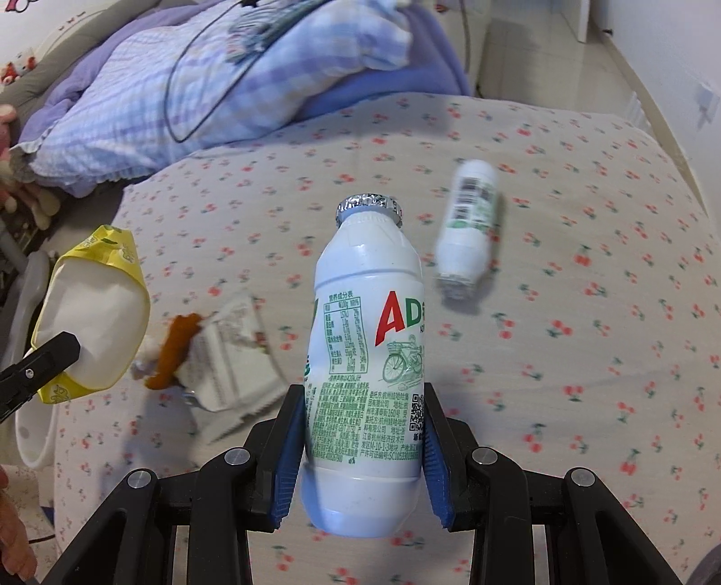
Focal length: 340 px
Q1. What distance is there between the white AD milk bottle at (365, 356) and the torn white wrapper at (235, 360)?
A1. ~7.1 inches.

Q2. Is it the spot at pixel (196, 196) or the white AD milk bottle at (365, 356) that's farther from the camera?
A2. The spot at pixel (196, 196).

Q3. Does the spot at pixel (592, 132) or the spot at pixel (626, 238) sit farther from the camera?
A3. The spot at pixel (592, 132).

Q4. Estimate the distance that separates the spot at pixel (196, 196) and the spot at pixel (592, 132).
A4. ~18.7 inches.

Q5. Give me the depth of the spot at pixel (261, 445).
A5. ~2.8 inches.

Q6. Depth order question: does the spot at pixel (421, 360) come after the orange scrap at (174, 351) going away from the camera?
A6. No.

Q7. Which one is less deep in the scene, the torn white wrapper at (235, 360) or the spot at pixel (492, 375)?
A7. The spot at pixel (492, 375).

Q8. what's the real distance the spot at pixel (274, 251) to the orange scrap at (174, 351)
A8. ~4.7 inches.

